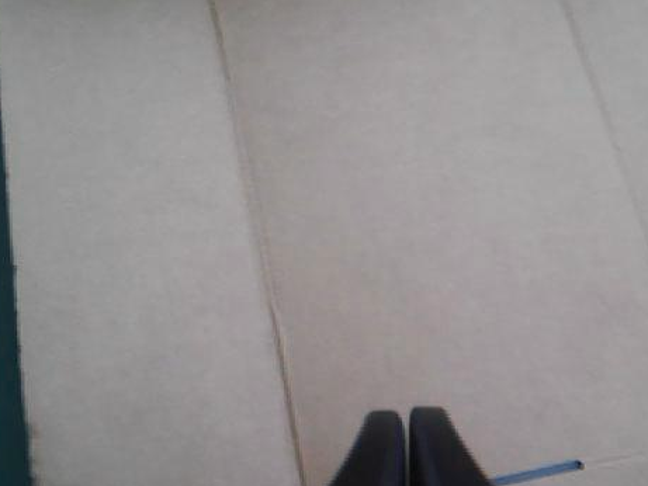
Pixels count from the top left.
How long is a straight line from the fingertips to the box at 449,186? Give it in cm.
21.6
